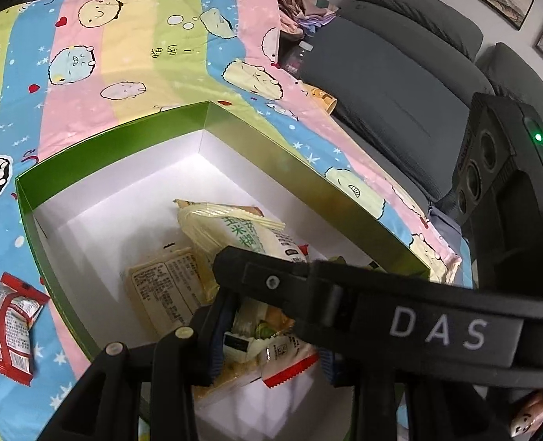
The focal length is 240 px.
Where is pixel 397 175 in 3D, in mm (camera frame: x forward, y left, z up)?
(569, -332, 121)

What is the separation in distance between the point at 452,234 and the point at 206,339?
2.249ft

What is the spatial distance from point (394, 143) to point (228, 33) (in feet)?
1.704

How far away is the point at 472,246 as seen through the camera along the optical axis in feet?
0.297

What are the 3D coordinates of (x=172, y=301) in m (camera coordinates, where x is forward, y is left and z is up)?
(0.140, 0.064, -0.052)

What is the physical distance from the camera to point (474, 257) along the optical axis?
0.284ft

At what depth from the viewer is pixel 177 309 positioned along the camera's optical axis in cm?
13.8

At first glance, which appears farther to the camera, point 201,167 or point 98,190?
point 201,167

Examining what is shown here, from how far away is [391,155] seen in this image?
595 millimetres

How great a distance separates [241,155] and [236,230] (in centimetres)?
13.9

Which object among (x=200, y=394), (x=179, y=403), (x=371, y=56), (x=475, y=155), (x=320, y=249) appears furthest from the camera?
(x=371, y=56)

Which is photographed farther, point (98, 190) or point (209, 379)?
point (98, 190)

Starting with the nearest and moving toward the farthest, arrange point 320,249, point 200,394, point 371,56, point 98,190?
point 200,394
point 98,190
point 320,249
point 371,56

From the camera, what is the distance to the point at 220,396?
120 mm

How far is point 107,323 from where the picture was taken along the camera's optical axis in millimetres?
126

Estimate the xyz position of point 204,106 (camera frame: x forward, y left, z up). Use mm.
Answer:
(218, 68, 116)

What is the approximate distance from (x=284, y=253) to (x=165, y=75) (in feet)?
1.511

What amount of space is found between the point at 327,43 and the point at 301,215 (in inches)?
25.98

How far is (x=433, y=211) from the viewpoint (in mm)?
580

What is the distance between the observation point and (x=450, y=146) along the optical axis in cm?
52.6

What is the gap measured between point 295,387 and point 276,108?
48.0 cm

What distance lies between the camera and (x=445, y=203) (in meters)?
0.592

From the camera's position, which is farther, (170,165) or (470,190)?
(170,165)
